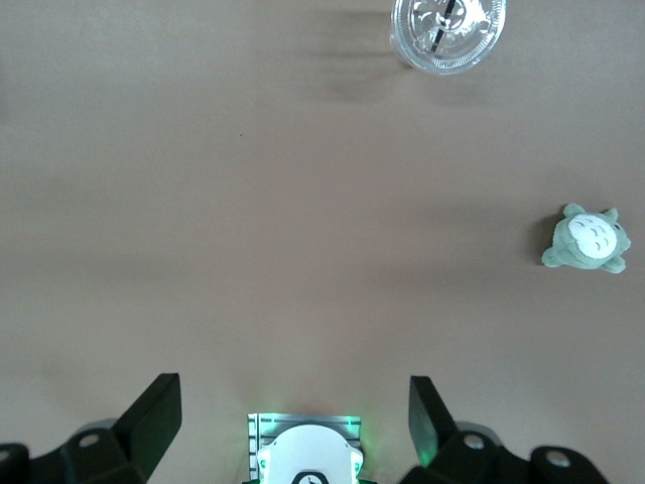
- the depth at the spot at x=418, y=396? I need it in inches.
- ~5.1 inches.
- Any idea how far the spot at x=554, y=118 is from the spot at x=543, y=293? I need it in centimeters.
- ~26.1 centimeters.
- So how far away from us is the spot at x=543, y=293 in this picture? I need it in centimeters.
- ~59.8 centimeters.
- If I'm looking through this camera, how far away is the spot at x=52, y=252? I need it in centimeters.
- ~56.5 centimeters.
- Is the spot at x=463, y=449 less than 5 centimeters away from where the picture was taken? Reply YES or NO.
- NO.
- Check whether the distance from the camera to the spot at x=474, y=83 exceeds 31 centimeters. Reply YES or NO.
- YES.
